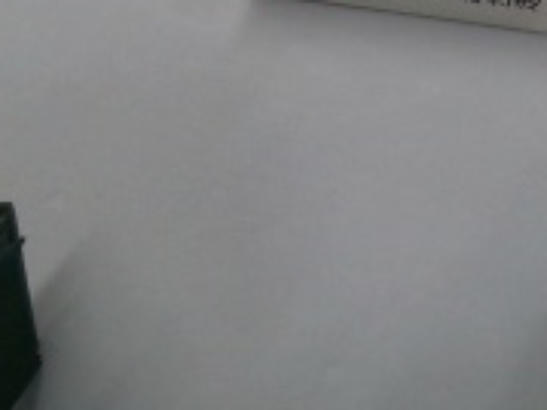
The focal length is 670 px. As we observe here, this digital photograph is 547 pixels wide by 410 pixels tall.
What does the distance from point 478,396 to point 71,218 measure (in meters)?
0.067

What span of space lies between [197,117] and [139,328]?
0.120 feet

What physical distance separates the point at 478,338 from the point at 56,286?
6.3 cm

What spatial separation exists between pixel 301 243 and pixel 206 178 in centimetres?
1.9

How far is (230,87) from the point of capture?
0.378ft

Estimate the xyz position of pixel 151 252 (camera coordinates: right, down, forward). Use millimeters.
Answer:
(-18, 7, 103)

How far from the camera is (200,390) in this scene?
9.3 centimetres

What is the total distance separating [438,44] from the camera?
11.8cm

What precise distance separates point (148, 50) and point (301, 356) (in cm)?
6.0

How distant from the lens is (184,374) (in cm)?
9.4

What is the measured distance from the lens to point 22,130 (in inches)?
4.45

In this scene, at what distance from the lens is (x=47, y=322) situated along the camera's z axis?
0.099 metres

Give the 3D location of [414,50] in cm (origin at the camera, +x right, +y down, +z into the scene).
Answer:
(2.5, -2.7, 11.7)

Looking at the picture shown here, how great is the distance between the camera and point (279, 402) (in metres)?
0.092

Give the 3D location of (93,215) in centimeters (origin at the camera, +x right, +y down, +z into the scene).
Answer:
(-2.8, 0.2, 10.6)

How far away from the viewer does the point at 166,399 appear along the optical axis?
93mm

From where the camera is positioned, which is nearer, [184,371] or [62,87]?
[184,371]

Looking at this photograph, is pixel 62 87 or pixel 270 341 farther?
pixel 62 87

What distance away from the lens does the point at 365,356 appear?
94 millimetres

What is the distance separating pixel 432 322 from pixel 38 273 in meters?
0.060

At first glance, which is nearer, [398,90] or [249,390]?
[249,390]
